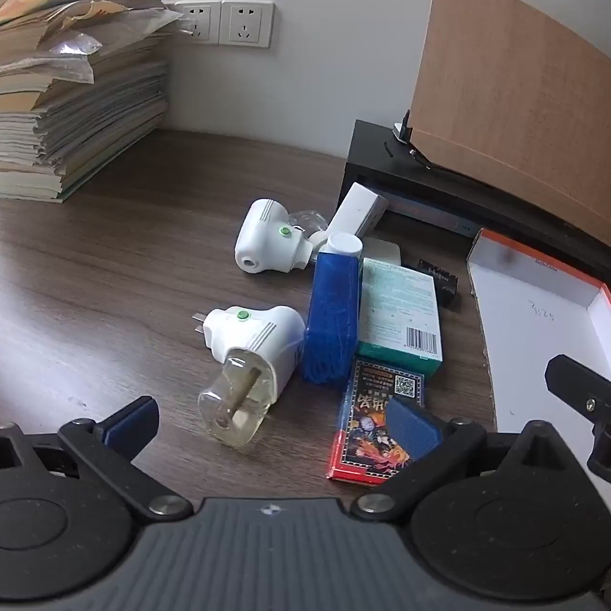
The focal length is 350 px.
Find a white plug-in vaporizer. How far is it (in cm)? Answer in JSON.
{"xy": [257, 344], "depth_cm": 20.3}
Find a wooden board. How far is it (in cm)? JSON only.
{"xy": [518, 104], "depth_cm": 29.5}
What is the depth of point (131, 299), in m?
0.29
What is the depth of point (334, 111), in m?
0.49
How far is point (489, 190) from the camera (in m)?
0.36
